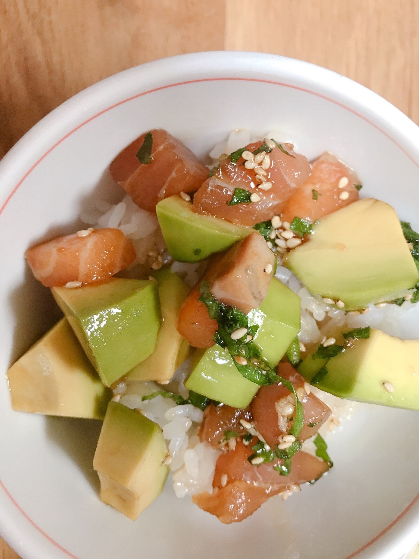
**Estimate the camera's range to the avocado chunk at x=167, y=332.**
about 0.135 m

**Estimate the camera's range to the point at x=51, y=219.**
about 0.132 m

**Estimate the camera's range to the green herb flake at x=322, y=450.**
about 0.156 m

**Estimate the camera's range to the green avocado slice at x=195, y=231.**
about 0.128 m

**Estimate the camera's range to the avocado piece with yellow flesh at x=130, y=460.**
about 0.131 m

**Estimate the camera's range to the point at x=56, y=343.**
about 0.131 m

